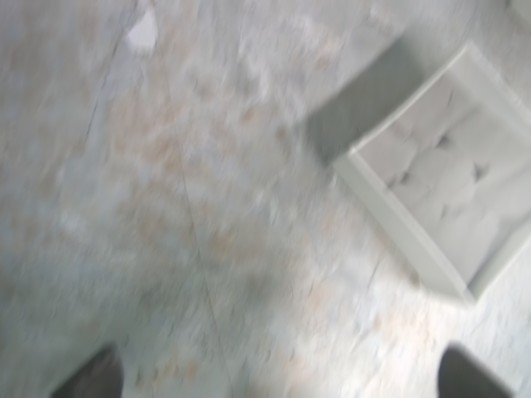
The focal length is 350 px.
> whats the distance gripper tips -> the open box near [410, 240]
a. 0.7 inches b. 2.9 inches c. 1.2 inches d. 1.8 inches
b. 2.9 inches
